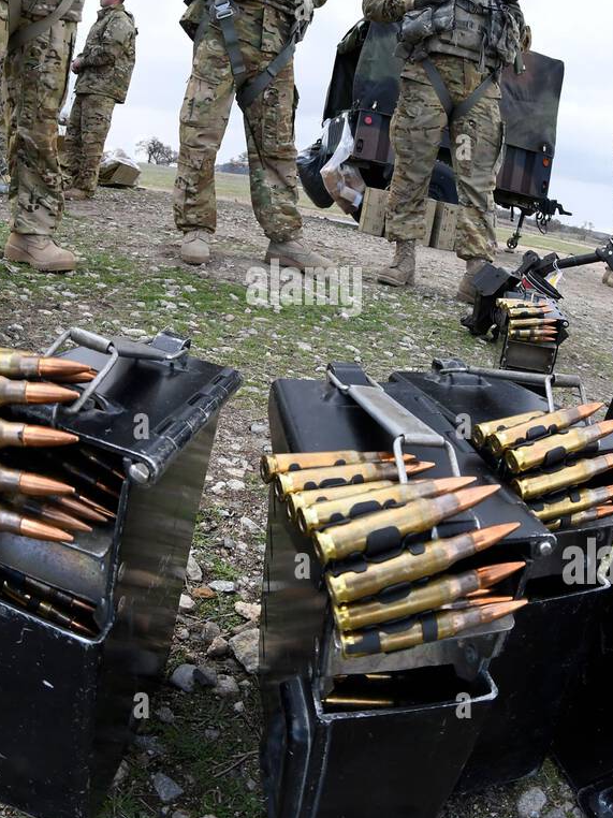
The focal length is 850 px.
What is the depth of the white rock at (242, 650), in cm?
274.8
